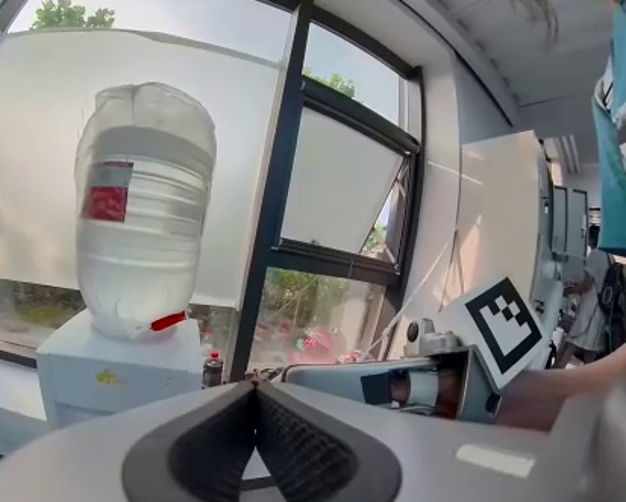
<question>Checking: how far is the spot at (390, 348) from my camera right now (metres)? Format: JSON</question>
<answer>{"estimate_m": 1.347}</answer>
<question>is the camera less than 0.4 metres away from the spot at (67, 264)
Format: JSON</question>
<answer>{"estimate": false}</answer>
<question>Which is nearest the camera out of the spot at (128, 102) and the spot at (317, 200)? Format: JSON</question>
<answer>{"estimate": "spot at (128, 102)"}</answer>
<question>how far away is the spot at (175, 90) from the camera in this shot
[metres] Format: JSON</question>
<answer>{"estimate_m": 0.317}</answer>
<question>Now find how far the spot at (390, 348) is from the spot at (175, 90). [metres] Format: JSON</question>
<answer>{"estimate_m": 1.528}</answer>
